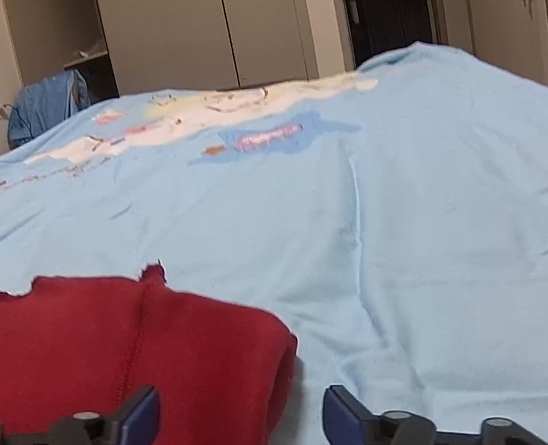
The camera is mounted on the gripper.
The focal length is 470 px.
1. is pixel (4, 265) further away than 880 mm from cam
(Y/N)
N.
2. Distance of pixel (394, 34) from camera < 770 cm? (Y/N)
Y.
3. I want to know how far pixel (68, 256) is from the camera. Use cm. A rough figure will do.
Pixel (68, 256) sits about 46 cm away.
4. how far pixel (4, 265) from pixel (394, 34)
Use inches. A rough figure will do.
Looks like 164 in.
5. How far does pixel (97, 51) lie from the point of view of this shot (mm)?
I'd estimate 3076 mm.
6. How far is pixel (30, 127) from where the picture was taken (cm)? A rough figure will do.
It's about 254 cm away.
